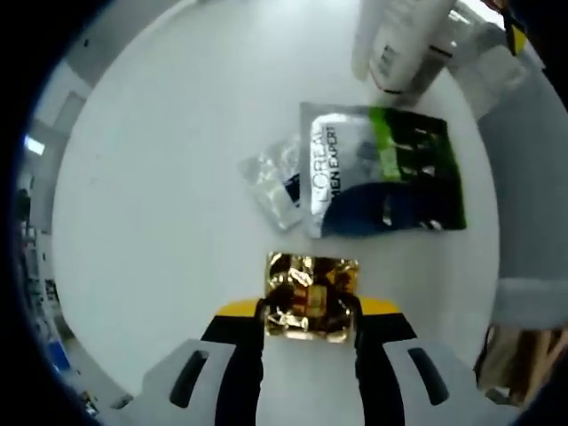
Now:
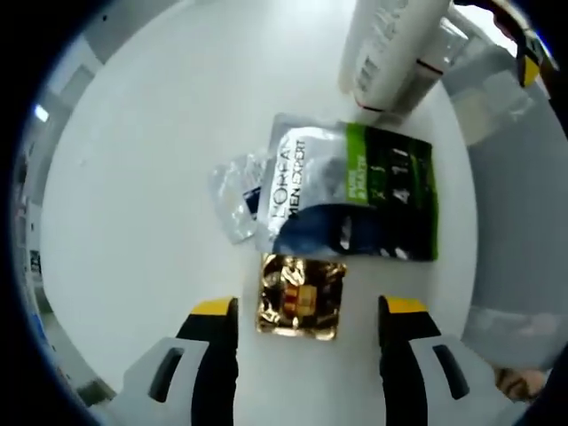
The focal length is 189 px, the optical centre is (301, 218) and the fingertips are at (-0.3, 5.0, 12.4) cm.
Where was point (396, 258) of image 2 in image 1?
[433, 230]
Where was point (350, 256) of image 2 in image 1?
[393, 232]
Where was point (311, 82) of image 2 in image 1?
[326, 71]
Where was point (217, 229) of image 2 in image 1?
[259, 220]
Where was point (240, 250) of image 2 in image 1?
[288, 238]
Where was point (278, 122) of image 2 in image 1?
[304, 110]
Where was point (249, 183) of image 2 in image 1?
[286, 171]
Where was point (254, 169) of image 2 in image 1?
[289, 157]
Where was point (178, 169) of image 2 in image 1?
[205, 167]
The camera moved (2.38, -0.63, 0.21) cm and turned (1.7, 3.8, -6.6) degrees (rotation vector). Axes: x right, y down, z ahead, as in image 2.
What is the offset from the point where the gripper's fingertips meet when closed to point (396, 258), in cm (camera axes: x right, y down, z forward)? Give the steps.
Match in image 1: (433, 230)
Lens distortion: too large to triangulate
Depth ~ 13.7 cm
Right of the camera ~ 7.7 cm
Down from the camera ~ 3.3 cm
Offset = (right, down, depth) - fingertips = (7.7, 3.3, 13.7) - (-0.3, 5.0, 12.4) = (8.0, -1.7, 1.3) cm
Between the fingers? no
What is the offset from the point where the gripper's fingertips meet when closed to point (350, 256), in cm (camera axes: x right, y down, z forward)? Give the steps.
Match in image 1: (393, 232)
Lens distortion: too large to triangulate
Depth ~ 13.6 cm
Right of the camera ~ 3.6 cm
Down from the camera ~ 2.9 cm
Offset = (right, down, depth) - fingertips = (3.6, 2.9, 13.6) - (-0.3, 5.0, 12.4) = (3.9, -2.1, 1.2) cm
Between the fingers? no
